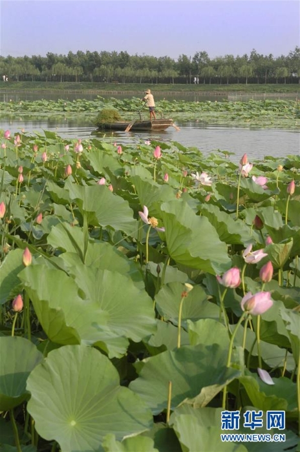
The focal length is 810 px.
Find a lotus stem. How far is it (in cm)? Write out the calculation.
Location: (169, 401)
Edges: (167, 423), (170, 381)
Apparent size = √((170 − 167)² + (423 − 381)²) = 42 px
Physical size ≈ 16.6 cm
Depth = focal length × physical size / apparent size = 810 × 16.6 / 42 = 320.1 cm
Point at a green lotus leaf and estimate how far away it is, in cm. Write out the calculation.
Location: (83, 401)
Edges: (31, 372), (142, 431)
Apparent size = √((142 − 31)² + (431 − 372)²) = 126 px
Physical size ≈ 50.3 cm
Depth = focal length × physical size / apparent size = 810 × 50.3 / 126 = 323.4 cm
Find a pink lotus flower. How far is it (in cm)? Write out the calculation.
Location: (257, 303)
Edges: (240, 306), (272, 300)
Apparent size = √((272 − 240)² + (306 − 300)²) = 33 px
Physical size ≈ 13.5 cm
Depth = focal length × physical size / apparent size = 810 × 13.5 / 33 = 331.4 cm
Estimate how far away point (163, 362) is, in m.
3.445
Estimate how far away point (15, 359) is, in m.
3.432
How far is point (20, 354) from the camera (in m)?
3.434
